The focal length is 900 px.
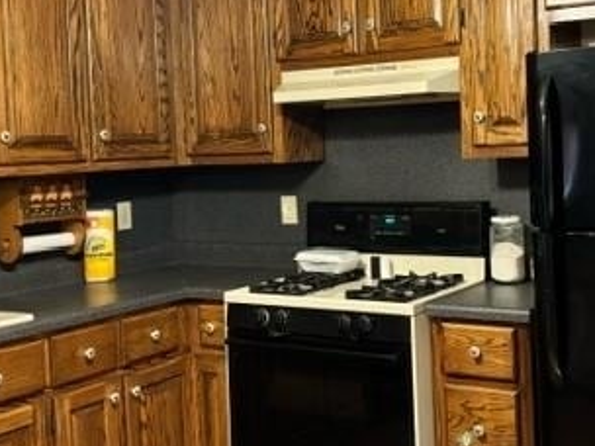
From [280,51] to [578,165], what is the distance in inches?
53.4

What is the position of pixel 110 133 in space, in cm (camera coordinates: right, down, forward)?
(-68, -33, 329)

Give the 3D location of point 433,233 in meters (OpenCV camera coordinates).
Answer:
(0.49, 0.04, 3.22)

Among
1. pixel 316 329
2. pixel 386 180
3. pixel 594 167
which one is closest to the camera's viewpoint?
pixel 594 167

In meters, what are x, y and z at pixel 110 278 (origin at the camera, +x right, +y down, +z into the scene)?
(-0.72, 0.21, 3.50)

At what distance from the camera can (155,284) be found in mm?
3325

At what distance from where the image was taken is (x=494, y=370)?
8.53ft

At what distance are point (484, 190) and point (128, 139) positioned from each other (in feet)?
4.34

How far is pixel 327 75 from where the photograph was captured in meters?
3.15

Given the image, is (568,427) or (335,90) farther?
(335,90)

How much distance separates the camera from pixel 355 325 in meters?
2.76

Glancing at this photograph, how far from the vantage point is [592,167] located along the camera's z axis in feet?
7.35

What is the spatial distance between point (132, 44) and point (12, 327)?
1.24 meters

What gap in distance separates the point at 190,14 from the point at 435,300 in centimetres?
152

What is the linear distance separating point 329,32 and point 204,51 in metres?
0.56

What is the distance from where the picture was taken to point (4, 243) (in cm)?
320

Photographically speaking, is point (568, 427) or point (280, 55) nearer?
point (568, 427)

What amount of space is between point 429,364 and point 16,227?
1.52m

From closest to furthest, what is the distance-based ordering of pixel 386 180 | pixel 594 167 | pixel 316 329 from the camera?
pixel 594 167 → pixel 316 329 → pixel 386 180

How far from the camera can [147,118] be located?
3.43 m

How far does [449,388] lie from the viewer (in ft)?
8.81

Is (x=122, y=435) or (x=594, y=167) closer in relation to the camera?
(x=594, y=167)

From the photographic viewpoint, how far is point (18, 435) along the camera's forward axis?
8.70 feet
